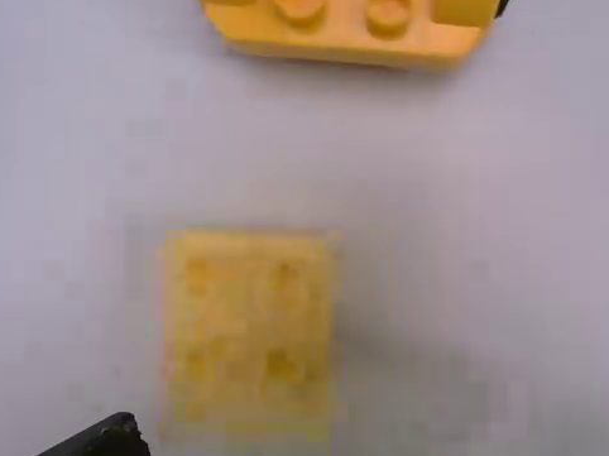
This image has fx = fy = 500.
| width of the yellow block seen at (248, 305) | 0.031 metres |
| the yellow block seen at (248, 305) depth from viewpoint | 0.095 metres |
